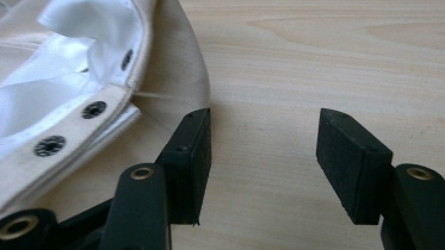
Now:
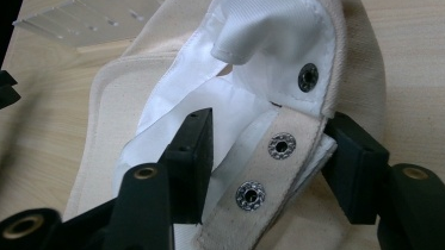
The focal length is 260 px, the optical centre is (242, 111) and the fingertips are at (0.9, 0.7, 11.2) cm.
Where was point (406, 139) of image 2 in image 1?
[228, 141]
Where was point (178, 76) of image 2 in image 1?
[36, 69]
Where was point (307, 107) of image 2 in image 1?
[120, 80]
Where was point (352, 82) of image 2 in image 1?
[182, 84]
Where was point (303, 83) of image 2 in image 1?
[123, 64]
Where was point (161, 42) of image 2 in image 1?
[25, 33]
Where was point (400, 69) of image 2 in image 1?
[233, 89]
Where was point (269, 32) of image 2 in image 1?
[95, 17]
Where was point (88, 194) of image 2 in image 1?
out of view
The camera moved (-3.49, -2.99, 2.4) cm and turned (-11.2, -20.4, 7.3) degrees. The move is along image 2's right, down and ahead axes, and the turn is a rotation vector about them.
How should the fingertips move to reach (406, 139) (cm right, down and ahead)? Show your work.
Same point in image 1: (228, 141)
Lens distortion: small
Corrected for the turn = (228, 141) rotated by (11.2, 20.4, -7.3) degrees = (324, 85)
Parallax in x = 324 - 406 = -82 px
Pixels from centre = 324 - 242 = 82 px
Depth = (focal length * move right - pixels from centre * move ahead) / parallax = (260 * (-3.49) - 82 * 2.4) / (-82) = (-907.4 - 196.8) / (-82) = -1104.2 / (-82) = 13.5 cm
Right of the camera = (x - centre x) * depth / focal length = (406 - 242) * 13.5 / 260 = 8.5 cm
Down from the camera = (y - centre y) * depth / focal length = (139 - 111) * 13.5 / 260 = 1.5 cm
Offset = (right, down, depth) - fingertips = (8.5, 1.5, 13.5) - (0.9, 0.7, 11.2) = (7.6, 0.8, 2.3) cm
Between the fingers? no
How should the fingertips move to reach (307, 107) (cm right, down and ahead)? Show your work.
Same point in image 1: (120, 80)
Lens distortion: small
Corrected for the turn = (120, 80) rotated by (11.2, 20.4, -7.3) degrees = (212, 41)
Parallax in x = 212 - 307 = -95 px
Pixels from centre = 212 - 242 = -30 px
Depth = (focal length * move right - pixels from centre * move ahead) / parallax = (260 * (-3.49) - (-30) * 2.4) / (-95) = (-907.4 - (-72)) / (-95) = -835.4 / (-95) = 8.8 cm
Right of the camera = (x - centre x) * depth / focal length = (307 - 242) * 8.8 / 260 = 2.2 cm
Down from the camera = (y - centre y) * depth / focal length = (107 - 111) * 8.8 / 260 = -0.1 cm
Offset = (right, down, depth) - fingertips = (2.2, -0.1, 8.8) - (0.9, 0.7, 11.2) = (1.3, -0.8, -2.4) cm
Between the fingers? maybe
